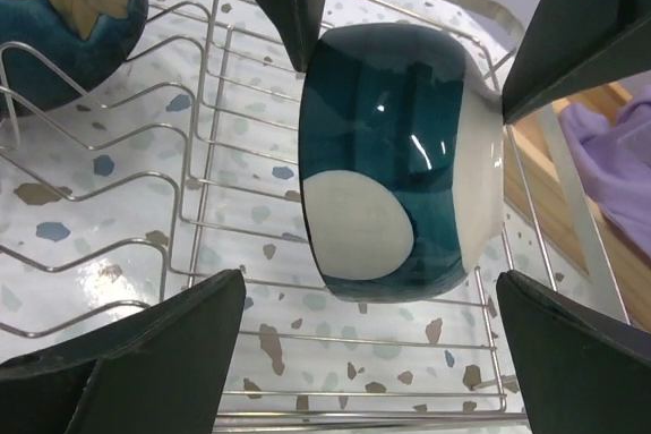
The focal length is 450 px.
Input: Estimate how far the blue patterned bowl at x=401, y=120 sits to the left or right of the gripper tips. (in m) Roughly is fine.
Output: 0.01 metres right
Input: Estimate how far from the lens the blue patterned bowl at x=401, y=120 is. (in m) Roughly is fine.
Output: around 0.13 metres
